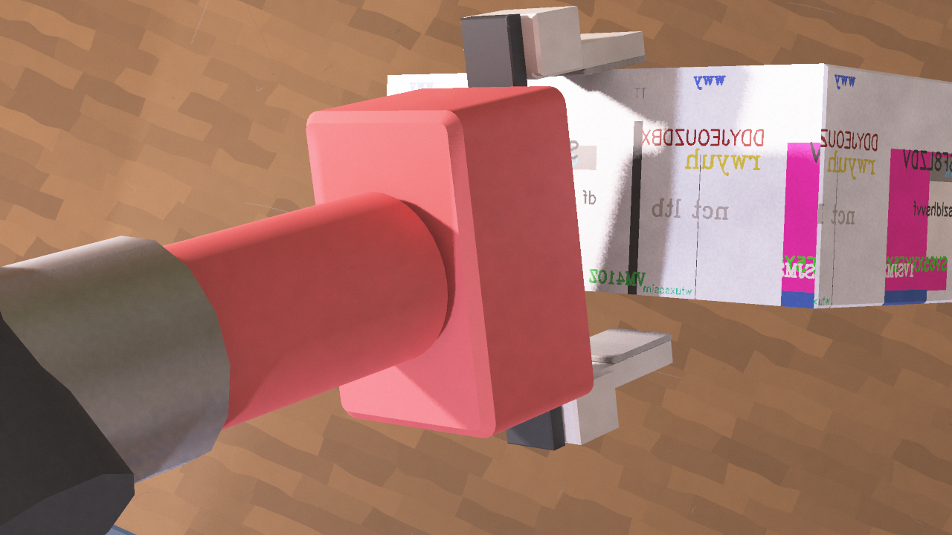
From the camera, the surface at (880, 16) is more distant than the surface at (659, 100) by 105 centimetres.
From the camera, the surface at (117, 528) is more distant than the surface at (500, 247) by 39 centimetres.
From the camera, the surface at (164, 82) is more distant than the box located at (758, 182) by 106 centimetres.
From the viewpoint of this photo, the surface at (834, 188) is 48 centimetres away.
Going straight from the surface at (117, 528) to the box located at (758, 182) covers 46 centimetres.
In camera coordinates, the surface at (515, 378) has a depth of 47 centimetres.
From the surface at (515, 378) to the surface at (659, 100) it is 10 centimetres.
